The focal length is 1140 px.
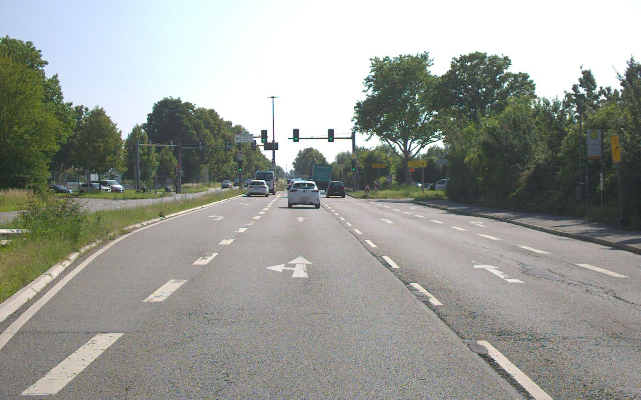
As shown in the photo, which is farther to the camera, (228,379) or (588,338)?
(588,338)

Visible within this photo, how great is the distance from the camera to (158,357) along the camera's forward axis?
403 inches

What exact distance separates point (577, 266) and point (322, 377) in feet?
41.7

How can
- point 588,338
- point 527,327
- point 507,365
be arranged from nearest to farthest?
point 507,365
point 588,338
point 527,327

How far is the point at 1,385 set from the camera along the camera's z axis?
899 centimetres

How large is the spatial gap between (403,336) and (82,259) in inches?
402

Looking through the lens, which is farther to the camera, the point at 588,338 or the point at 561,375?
the point at 588,338

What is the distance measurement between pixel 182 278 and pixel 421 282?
3.62 metres

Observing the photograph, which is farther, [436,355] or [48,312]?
[48,312]

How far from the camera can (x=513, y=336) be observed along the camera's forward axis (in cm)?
1162

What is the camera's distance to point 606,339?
457 inches

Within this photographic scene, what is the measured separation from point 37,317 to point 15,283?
2.34 metres

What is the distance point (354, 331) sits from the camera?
1189 centimetres

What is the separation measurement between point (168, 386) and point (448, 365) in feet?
7.90

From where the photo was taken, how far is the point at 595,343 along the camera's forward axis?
443 inches

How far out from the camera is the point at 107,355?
1031 centimetres

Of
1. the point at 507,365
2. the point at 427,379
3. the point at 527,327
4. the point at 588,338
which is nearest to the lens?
the point at 427,379

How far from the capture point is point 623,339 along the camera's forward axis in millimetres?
11674

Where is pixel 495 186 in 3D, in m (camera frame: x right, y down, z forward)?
(10.70, -0.58, 68.90)

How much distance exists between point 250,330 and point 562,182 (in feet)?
134

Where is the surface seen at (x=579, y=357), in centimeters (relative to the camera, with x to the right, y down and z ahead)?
(237, 146, 1040)

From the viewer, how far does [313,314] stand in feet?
43.2

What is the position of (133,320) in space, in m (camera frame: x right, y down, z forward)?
(-2.05, 1.37, 12.66)
